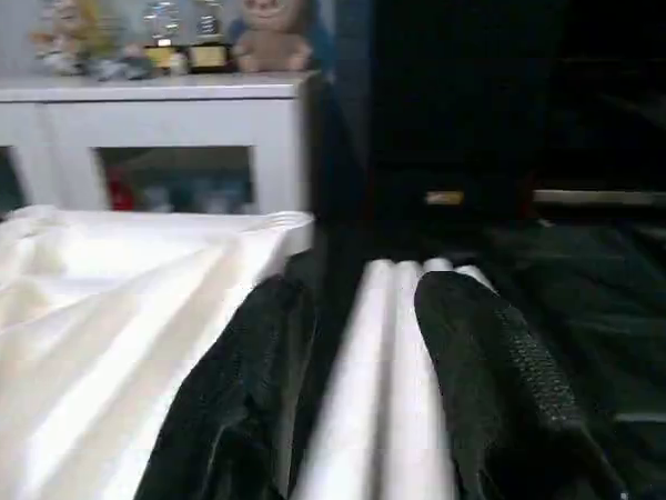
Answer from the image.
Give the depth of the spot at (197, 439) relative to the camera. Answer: 0.061 meters
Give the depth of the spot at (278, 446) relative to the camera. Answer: 0.075 meters
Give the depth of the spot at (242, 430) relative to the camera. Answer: 0.064 meters
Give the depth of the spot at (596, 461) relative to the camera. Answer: 0.061 meters
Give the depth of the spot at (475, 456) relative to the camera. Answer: 0.080 meters
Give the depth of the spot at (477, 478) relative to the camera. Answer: 0.078 meters
